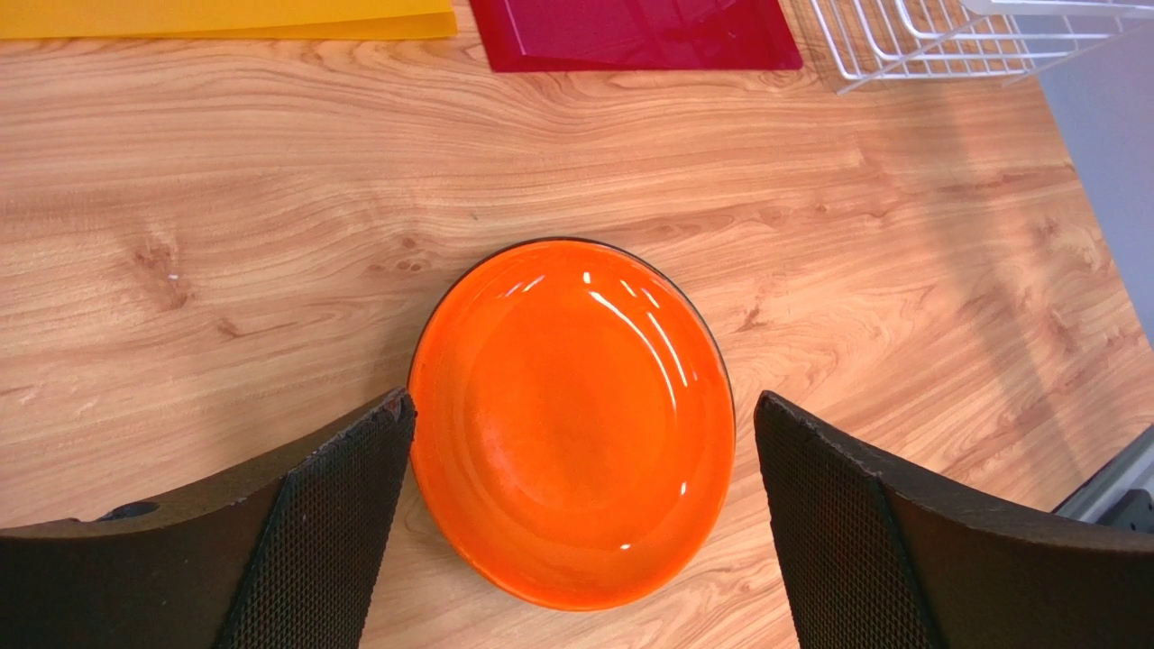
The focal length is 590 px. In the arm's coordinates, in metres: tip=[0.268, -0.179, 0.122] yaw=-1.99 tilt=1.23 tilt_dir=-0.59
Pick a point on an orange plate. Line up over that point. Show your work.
Orange plate: pixel (571, 381)
Spot straight below the gripper: (477, 444)
Gap right in the image: about 0.041 m
Gap up in the image: about 0.030 m
Image right, in the arm's axes = (cos(yaw), sin(yaw)) = (cos(-1.99), sin(-1.99)) = (-0.407, -0.913)
Image up, in the arm's axes = (-sin(yaw), cos(yaw)) = (0.913, -0.407)
Move = gap right * image right + gap up * image up = 0.041 * (-0.407, -0.913) + 0.030 * (0.913, -0.407) = (0.011, -0.050) m
Target = tip + move = (0.268, -0.179) + (0.011, -0.050) = (0.279, -0.229) m
Distance to move = sqrt(0.011^2 + (-0.050)^2) = 0.051 m
Already lined up (within 0.02 m)? 0.051 >= 0.02, so no
